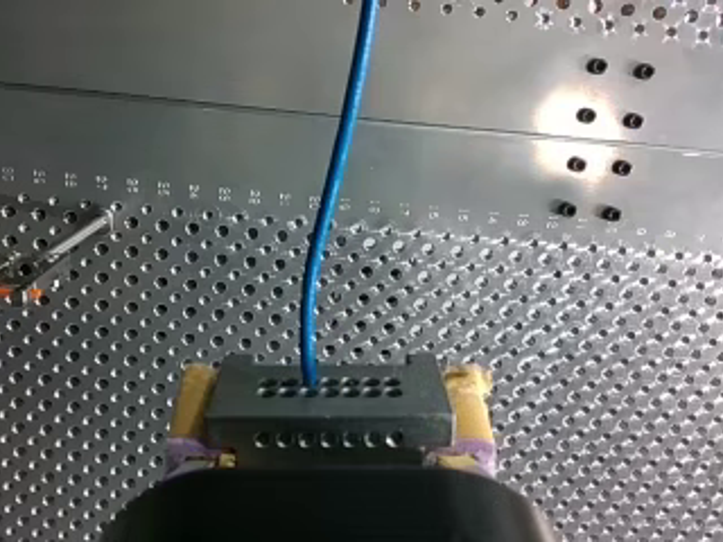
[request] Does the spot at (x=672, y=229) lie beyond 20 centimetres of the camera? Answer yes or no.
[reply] Yes.
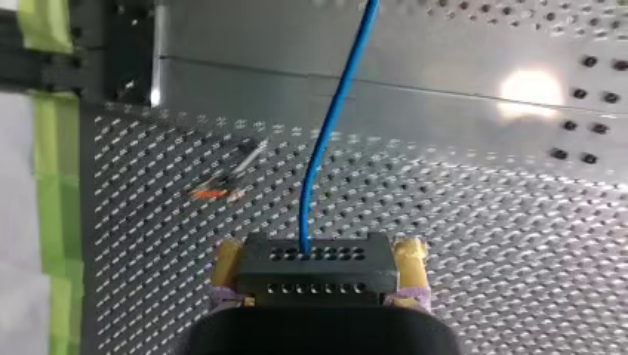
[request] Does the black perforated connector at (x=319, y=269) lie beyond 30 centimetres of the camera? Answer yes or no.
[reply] No.
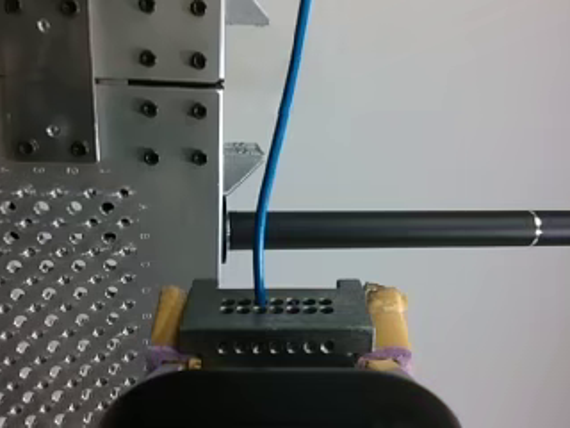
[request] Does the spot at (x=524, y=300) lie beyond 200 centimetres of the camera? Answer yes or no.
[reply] No.
